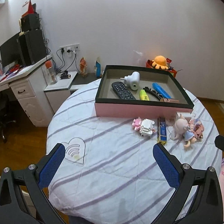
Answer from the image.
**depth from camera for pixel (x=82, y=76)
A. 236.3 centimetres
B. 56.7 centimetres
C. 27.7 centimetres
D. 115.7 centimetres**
D

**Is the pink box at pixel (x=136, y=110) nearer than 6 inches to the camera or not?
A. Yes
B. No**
B

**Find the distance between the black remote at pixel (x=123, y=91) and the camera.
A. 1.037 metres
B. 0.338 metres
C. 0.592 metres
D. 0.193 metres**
B

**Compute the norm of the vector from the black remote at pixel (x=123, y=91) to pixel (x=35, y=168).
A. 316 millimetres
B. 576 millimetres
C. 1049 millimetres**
A

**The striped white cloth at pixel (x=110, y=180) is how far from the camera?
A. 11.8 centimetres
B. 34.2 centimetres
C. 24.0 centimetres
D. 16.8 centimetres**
D

